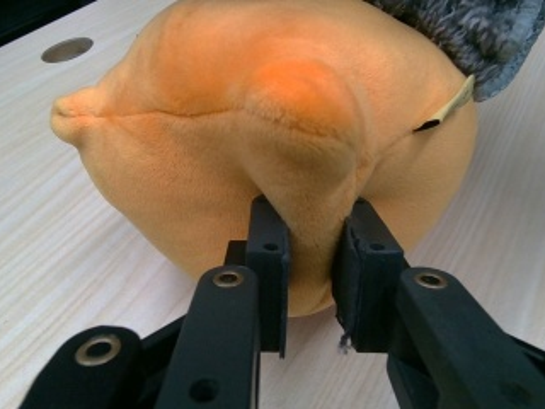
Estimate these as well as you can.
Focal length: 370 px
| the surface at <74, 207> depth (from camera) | 20.9 cm. |
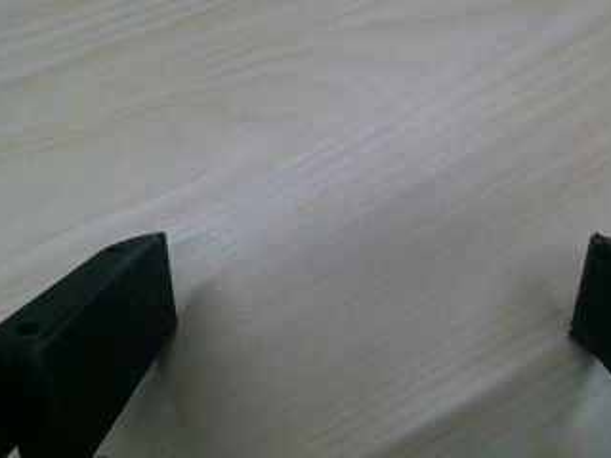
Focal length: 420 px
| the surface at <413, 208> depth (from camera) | 10.8 cm. |
